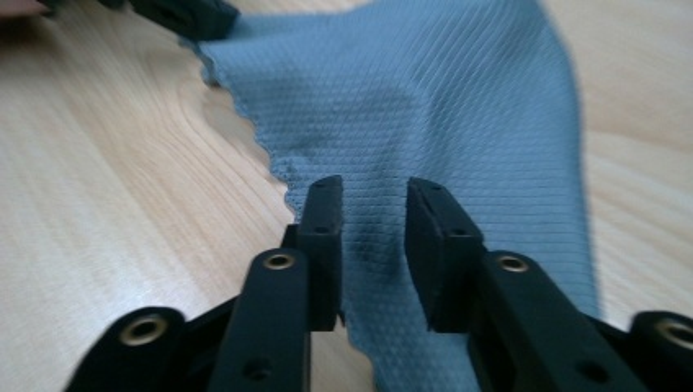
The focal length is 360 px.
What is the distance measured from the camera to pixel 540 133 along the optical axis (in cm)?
12.8

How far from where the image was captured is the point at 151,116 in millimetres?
156

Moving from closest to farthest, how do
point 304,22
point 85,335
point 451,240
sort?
point 451,240, point 85,335, point 304,22

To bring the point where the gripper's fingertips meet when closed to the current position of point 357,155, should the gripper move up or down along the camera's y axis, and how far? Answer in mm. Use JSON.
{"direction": "up", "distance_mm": 23}

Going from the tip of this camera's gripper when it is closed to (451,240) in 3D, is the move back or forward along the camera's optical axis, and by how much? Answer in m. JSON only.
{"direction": "back", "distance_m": 0.041}

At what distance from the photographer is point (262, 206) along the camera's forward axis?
13.4 cm

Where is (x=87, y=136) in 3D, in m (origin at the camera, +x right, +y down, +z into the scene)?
(-0.111, -0.026, 0.151)

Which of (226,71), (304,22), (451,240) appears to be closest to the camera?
(451,240)

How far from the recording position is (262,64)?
13.7 cm

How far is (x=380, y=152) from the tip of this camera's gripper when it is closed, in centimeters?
2.7

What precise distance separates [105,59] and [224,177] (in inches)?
3.95

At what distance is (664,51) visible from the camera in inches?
6.81

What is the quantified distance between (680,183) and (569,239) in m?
0.071

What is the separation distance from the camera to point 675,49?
173mm

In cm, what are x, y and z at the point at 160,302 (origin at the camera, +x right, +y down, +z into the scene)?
(-6.1, 3.5, 11.7)

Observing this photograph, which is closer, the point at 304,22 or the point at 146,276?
the point at 146,276

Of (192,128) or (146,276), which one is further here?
(192,128)

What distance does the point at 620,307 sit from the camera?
112 mm

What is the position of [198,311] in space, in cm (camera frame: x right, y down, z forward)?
(-4.8, 3.7, 11.5)

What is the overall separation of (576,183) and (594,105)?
61mm

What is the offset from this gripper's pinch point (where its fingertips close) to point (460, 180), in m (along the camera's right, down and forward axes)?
(0.030, -0.014, 0.009)

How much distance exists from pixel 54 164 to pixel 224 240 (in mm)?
83

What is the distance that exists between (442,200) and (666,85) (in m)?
0.153

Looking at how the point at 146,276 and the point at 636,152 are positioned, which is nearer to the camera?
the point at 146,276

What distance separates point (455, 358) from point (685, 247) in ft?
0.327

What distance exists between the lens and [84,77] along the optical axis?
0.554ft

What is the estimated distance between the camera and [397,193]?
11.5 centimetres
